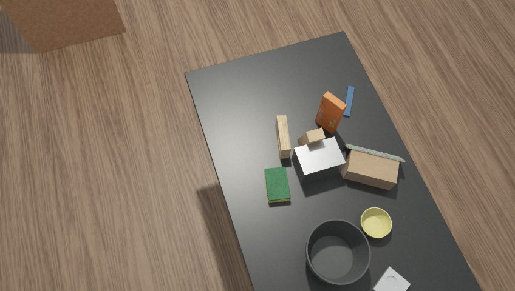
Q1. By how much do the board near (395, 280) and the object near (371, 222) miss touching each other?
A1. 7.3 cm

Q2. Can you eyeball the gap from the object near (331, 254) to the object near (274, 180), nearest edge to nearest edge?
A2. 11.1 cm

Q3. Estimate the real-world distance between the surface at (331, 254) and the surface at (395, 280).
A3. 17.0 cm

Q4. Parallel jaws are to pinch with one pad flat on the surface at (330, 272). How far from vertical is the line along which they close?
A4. 0 deg

